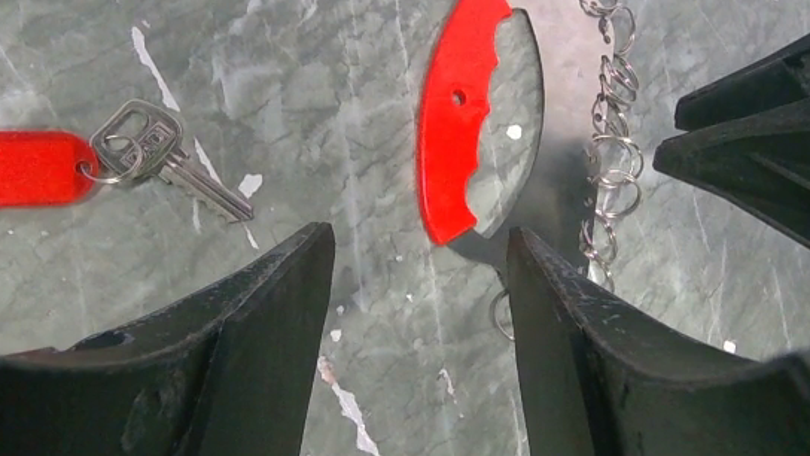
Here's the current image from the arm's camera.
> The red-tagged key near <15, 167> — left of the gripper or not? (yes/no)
yes
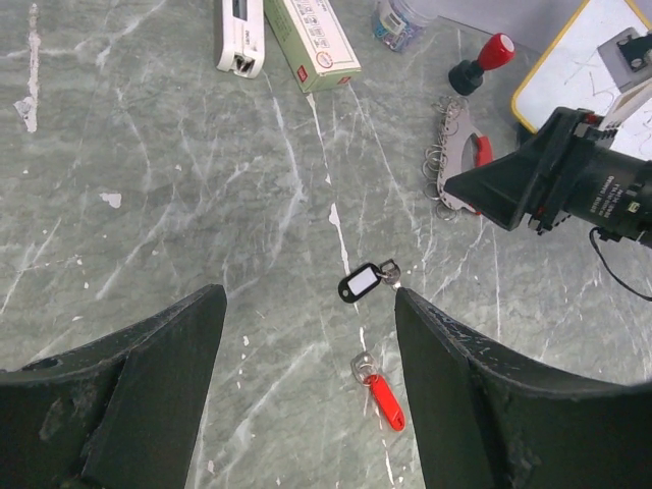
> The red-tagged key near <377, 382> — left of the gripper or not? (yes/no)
no
